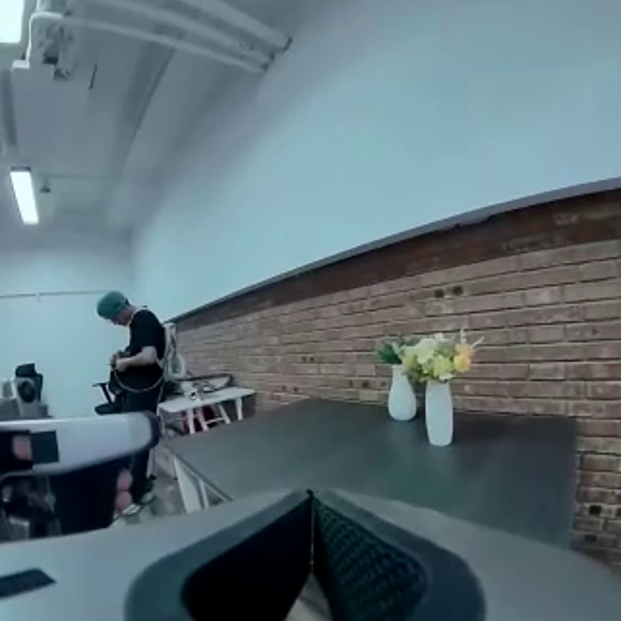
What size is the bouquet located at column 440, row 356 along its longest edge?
Measured along its longest side, the bouquet located at column 440, row 356 is about 18.4 centimeters.
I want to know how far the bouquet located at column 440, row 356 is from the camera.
The distance between the camera and the bouquet located at column 440, row 356 comes out to 71.5 centimeters.
